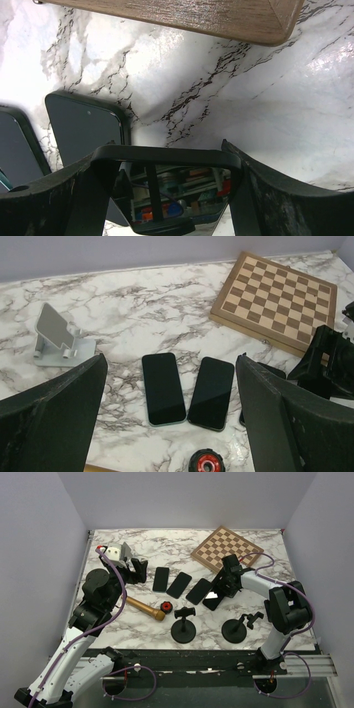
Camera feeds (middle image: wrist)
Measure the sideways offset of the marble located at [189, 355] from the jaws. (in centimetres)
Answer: right by 2 cm
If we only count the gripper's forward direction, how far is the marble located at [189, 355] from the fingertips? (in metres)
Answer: 0.24 m
